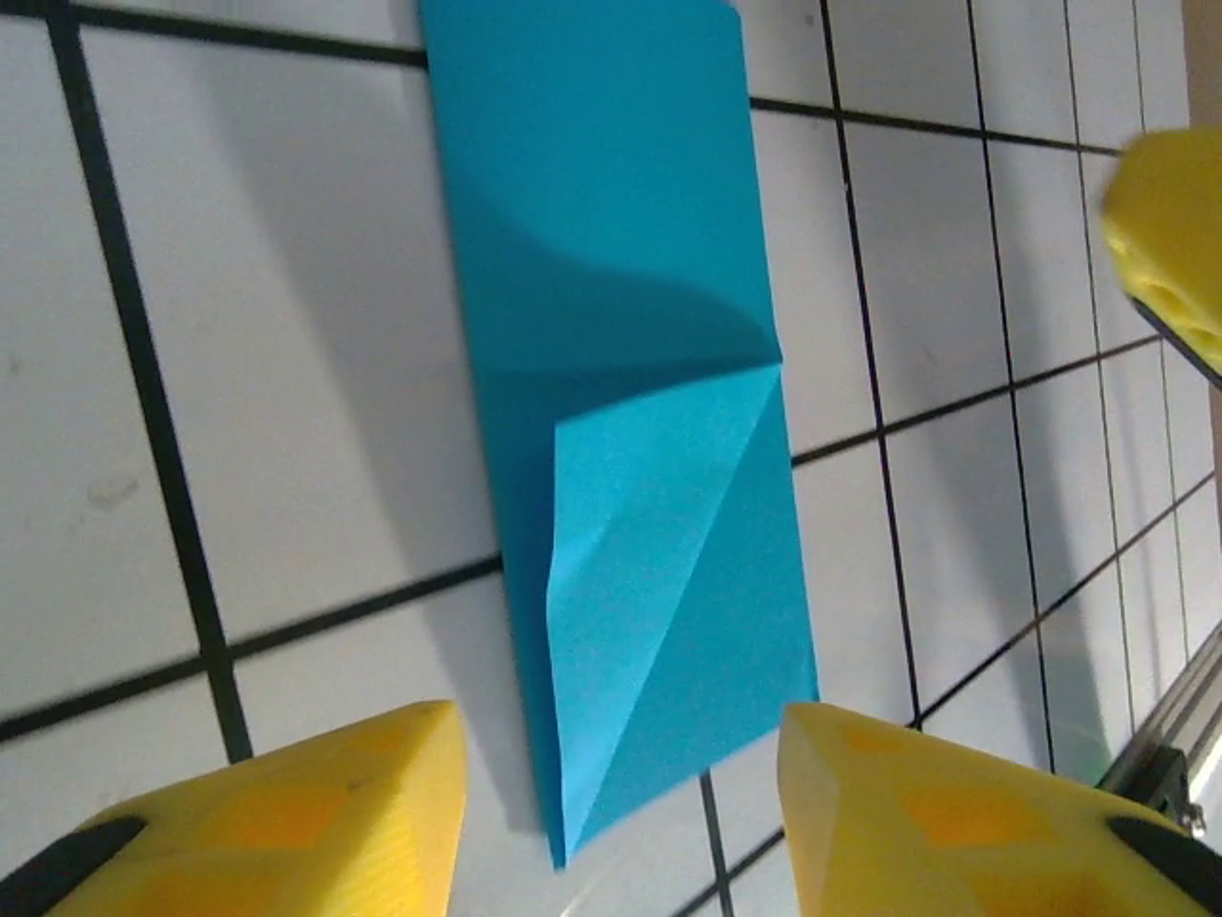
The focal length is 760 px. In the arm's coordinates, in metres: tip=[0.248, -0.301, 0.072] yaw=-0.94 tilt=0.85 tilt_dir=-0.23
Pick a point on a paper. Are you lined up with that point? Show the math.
Paper: pixel (596, 123)
Where the gripper would land if lowered vertically: (399, 657)
Offset right in the picture ≈ 0.044 m
Offset up in the picture ≈ 0.115 m
Picture right, in the arm's axes = (cos(yaw), sin(yaw)) = (cos(-0.94), sin(-0.94)) = (0.590, -0.808)
Picture up, in the arm's axes = (-sin(yaw), cos(yaw)) = (0.808, 0.590)
Move = offset right × picture right + offset up × picture up = 0.044 × (0.590, -0.808) + 0.115 × (0.808, 0.590) = (0.119, 0.032) m
Target = tip + move = (0.248, -0.301) + (0.119, 0.032) = (0.367, -0.269) m
Length of the move = √(0.119² + 0.032²) = 0.123 m
Lined up (within 0.02 m)? 0.123 ≥ 0.02, so no
